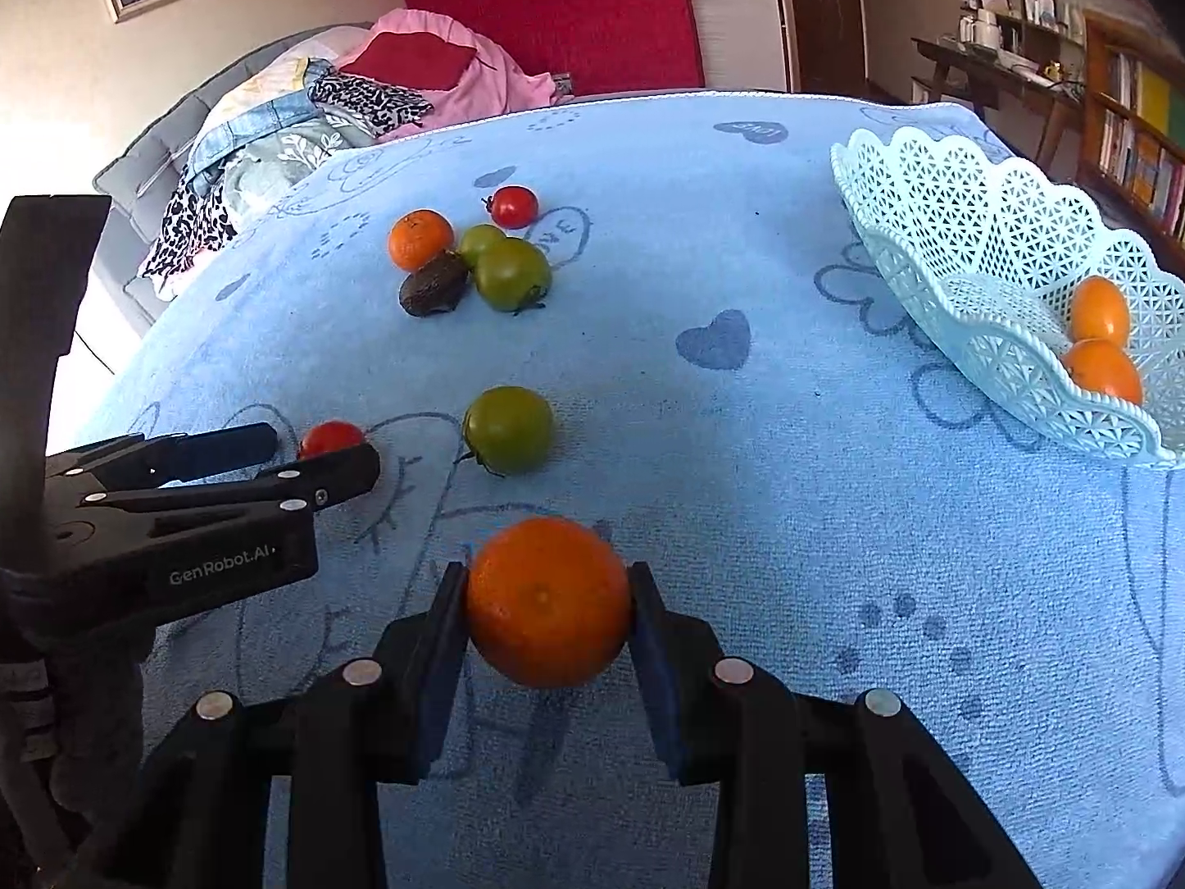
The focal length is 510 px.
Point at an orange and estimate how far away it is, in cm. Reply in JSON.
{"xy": [547, 585], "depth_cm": 10.1}
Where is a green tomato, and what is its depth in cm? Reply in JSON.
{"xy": [510, 422], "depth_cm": 16.2}
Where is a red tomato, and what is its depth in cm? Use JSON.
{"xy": [515, 207], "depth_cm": 27.7}
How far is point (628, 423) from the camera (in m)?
0.179
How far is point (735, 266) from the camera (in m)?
0.220
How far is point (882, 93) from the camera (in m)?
2.844
